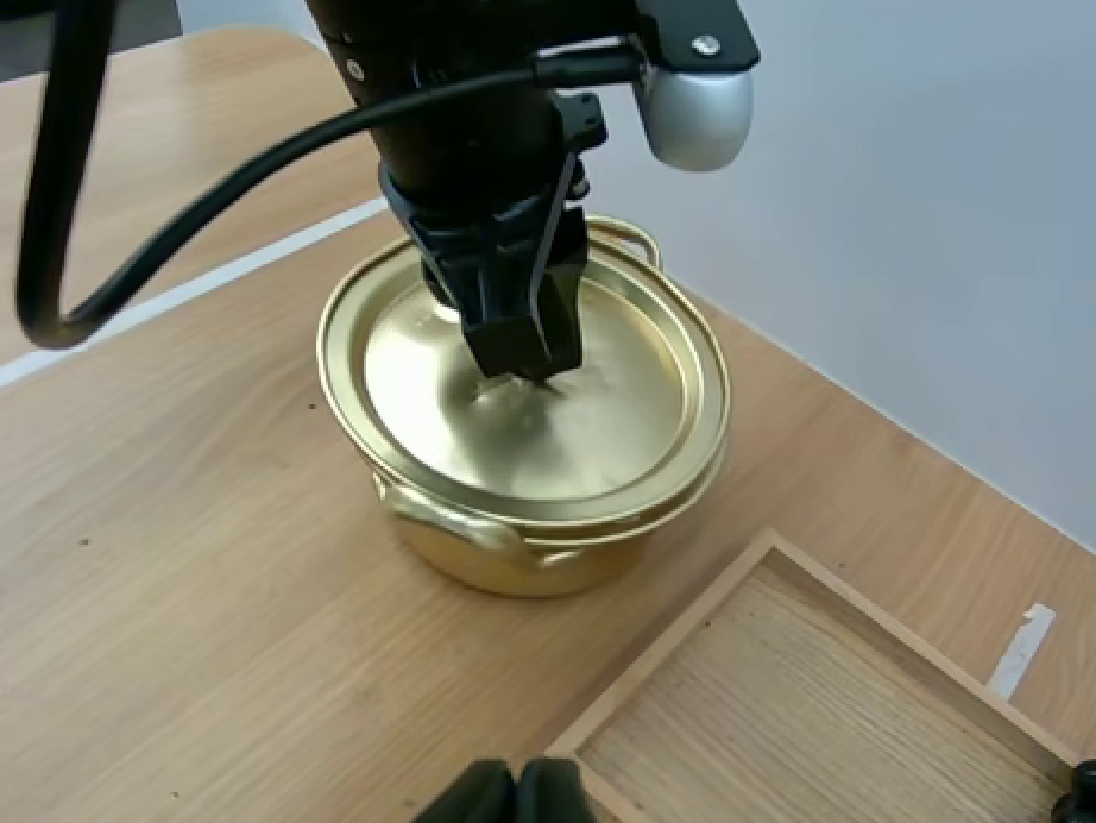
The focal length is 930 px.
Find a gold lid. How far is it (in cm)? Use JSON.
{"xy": [597, 453], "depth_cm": 37.0}
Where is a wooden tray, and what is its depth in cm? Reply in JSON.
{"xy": [802, 778], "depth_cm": 37.4}
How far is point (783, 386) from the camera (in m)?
0.53
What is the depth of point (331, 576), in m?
0.40
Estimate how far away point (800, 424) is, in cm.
51.6
